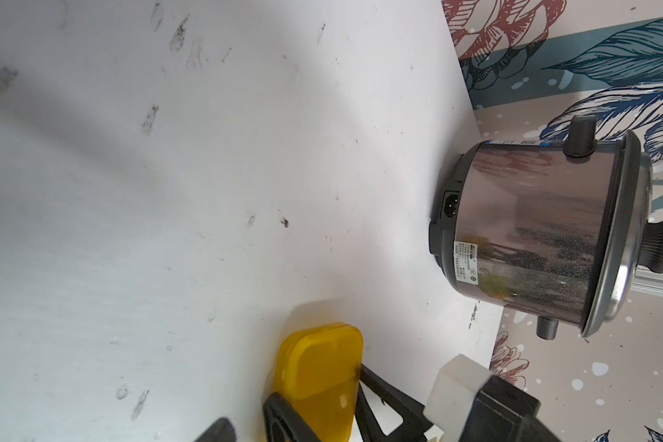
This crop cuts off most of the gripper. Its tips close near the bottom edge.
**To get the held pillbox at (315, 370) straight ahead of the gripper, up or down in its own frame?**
Shift down.

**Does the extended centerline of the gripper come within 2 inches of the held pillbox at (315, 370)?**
No

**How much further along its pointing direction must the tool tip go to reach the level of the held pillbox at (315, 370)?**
9.3 centimetres in the pointing direction.

